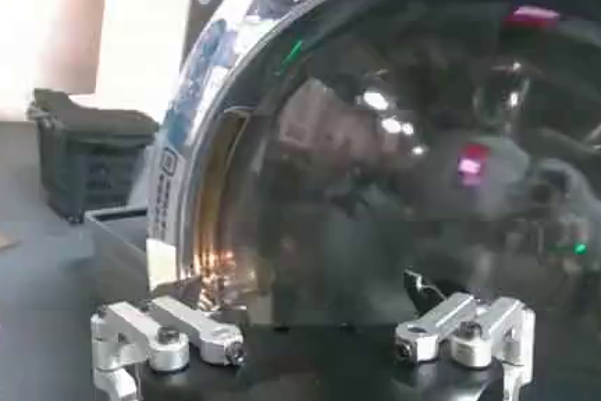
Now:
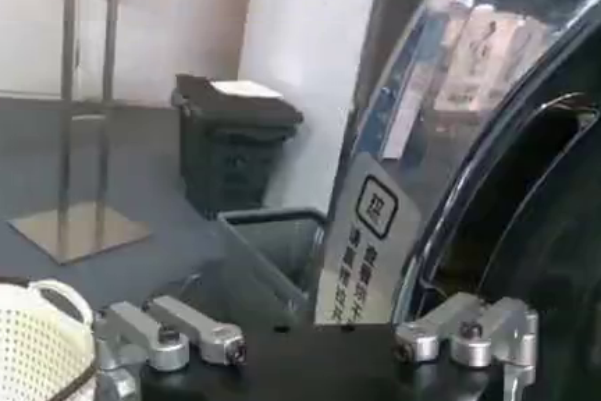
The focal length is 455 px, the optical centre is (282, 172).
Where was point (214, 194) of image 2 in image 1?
[79, 199]
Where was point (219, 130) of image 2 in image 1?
[81, 140]
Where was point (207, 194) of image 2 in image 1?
[71, 200]
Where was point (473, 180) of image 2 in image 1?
[199, 145]
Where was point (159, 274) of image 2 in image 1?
[25, 277]
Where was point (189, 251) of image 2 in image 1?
[57, 254]
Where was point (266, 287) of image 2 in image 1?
[131, 269]
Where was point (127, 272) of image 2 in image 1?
out of view
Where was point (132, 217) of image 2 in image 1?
out of view
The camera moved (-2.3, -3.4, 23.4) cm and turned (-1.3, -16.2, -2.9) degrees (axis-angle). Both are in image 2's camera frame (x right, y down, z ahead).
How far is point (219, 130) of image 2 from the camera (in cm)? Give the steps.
In image 1: (81, 140)
Lens distortion: small
With the camera's turn undone = (81, 140) rotated by (1.3, 16.2, 2.9) degrees = (223, 126)
Shift in x = 223 - 219 = 4 px, too small to triangulate
Depth by eye ≈ 152.5 cm
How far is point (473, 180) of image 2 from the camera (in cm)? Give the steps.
In image 1: (199, 145)
Lens distortion: small
With the camera's turn undone = (199, 145) rotated by (1.3, 16.2, 2.9) degrees = (330, 134)
Shift in x = 330 - 473 = -143 px
Pixels from centre = 330 - 282 = 48 px
Depth = (focal length × move right - pixels from centre × move ahead) / shift = (455 × (-2.3) - 48 × 23.4) / (-143) = (-1046.5 - 1123.2) / (-143) = -2169.7 / (-143) = 15.2 cm
